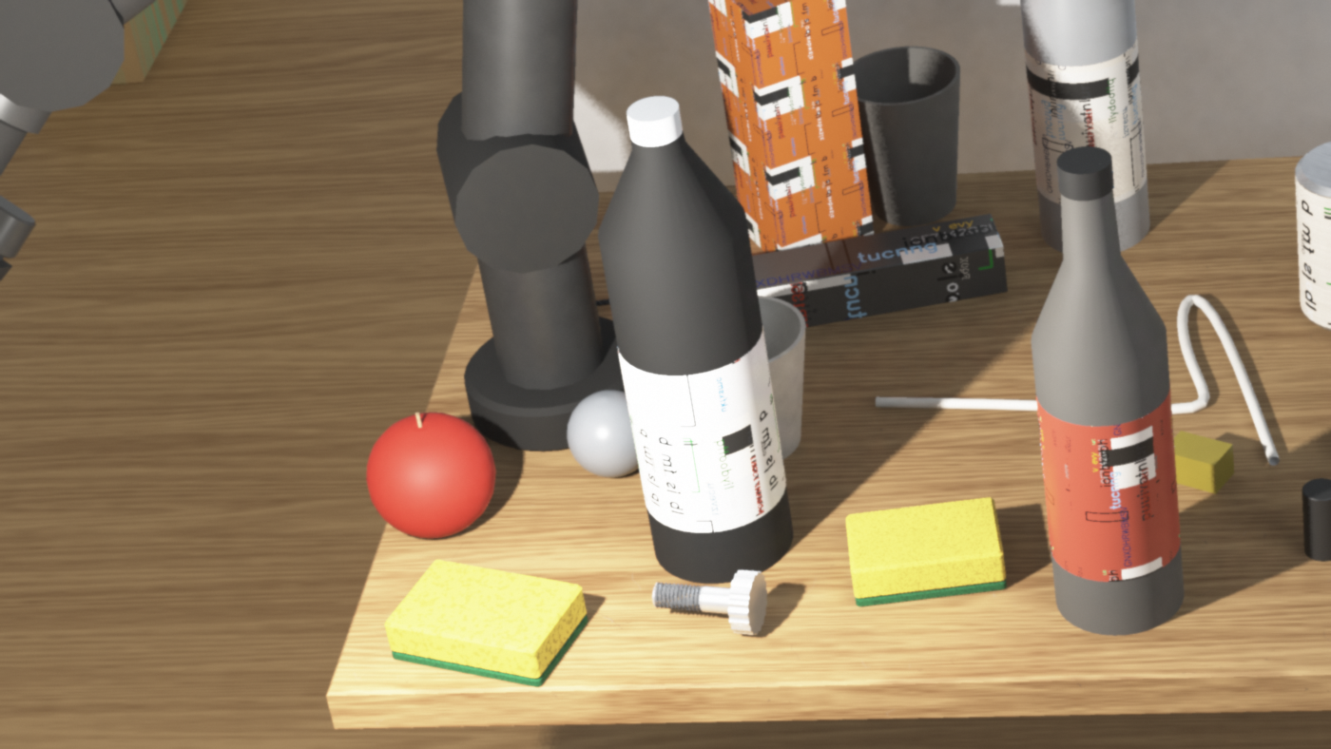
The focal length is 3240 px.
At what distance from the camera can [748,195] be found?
2302 millimetres

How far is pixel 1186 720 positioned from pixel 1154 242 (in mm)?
636

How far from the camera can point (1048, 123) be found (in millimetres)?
2202

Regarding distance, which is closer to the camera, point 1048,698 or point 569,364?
point 1048,698

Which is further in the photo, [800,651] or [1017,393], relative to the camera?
[1017,393]

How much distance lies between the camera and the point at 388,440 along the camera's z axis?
205.1 centimetres

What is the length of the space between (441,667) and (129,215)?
187.7cm

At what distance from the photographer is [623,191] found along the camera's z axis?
6.167ft

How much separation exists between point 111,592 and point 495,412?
1090 millimetres

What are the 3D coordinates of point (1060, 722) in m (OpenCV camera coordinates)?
(0.337, 0.297, 2.766)

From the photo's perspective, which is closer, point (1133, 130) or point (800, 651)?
point (800, 651)

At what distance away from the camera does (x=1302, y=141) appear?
8.175 ft

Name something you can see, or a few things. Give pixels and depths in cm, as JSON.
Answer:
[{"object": "ball", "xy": [603, 434], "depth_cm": 207.0}, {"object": "box", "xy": [886, 271], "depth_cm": 220.4}]

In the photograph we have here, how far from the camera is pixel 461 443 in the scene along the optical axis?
6.705 ft

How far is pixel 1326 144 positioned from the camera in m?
2.11

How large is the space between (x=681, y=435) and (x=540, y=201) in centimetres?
20.3

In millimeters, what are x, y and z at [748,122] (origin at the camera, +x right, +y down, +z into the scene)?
(58, -175, 2248)

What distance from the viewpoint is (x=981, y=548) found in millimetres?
1941
